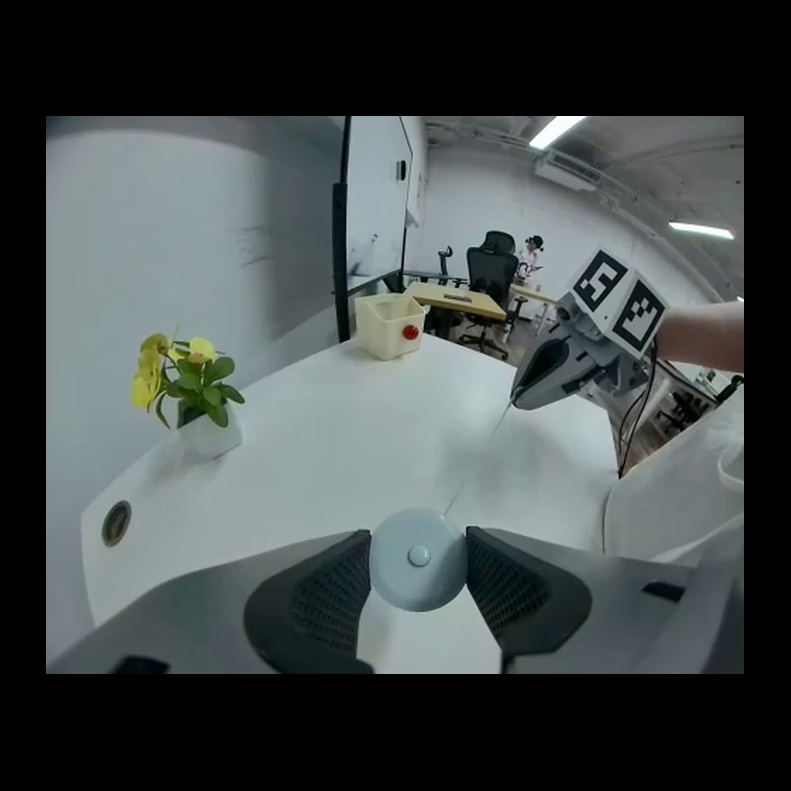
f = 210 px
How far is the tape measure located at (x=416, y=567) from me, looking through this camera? Approx. 0.087 m.
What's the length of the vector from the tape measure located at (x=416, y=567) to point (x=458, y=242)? Approx. 4.561 m.
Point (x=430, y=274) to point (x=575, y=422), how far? Approx. 2.972 m.
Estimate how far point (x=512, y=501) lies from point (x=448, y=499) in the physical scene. Approx. 0.074 m.
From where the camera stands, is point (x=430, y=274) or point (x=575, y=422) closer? Point (x=575, y=422).
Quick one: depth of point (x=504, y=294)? Approx. 1.787 m.
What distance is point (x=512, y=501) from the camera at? Approx. 0.193 m.
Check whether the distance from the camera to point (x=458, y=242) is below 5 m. Yep.
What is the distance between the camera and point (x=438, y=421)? Approx. 0.295 m.
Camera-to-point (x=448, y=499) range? Approx. 0.198 m.
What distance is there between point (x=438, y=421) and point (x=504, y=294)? Approx. 2.046 m.
